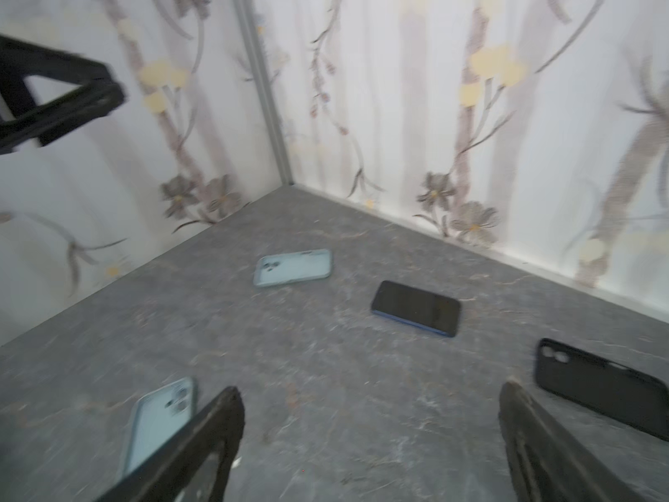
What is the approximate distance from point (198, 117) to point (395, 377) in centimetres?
69.8

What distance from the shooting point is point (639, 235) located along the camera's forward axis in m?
0.393

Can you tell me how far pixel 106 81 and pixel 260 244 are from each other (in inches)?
17.83

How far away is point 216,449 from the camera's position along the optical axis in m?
0.090

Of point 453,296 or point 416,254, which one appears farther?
point 416,254

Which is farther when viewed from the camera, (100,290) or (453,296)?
(100,290)

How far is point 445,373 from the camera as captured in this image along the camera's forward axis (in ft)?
1.290

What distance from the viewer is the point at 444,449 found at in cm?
32.9

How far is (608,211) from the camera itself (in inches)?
16.04

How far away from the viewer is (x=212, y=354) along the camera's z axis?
1.594 feet

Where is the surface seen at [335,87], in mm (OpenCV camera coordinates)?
(6, -359, 655)

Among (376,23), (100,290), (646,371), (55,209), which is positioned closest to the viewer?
(646,371)

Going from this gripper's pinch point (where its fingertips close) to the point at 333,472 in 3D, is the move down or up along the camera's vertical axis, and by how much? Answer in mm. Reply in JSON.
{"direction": "down", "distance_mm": 191}

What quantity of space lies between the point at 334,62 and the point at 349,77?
0.154 feet

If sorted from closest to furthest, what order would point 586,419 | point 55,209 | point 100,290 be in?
point 586,419 → point 55,209 → point 100,290

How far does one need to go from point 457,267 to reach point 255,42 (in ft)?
2.314

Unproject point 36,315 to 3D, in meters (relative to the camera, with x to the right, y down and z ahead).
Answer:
(-0.571, 0.116, 0.635)

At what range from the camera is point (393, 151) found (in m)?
0.633

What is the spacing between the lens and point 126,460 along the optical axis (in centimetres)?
39.5

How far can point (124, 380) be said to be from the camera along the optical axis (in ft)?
1.579

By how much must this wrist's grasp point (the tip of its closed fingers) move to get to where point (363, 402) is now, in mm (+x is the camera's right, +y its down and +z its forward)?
(32, 143, 291)

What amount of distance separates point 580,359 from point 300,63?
77.7 centimetres

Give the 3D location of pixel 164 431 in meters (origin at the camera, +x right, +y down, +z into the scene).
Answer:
(-0.218, 0.220, 0.411)

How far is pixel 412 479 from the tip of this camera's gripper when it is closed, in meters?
0.302

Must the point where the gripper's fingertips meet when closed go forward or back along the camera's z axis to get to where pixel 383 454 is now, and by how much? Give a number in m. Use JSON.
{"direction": "forward", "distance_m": 0.244}

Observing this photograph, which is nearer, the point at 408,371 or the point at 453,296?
the point at 408,371

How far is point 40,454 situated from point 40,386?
0.116 metres
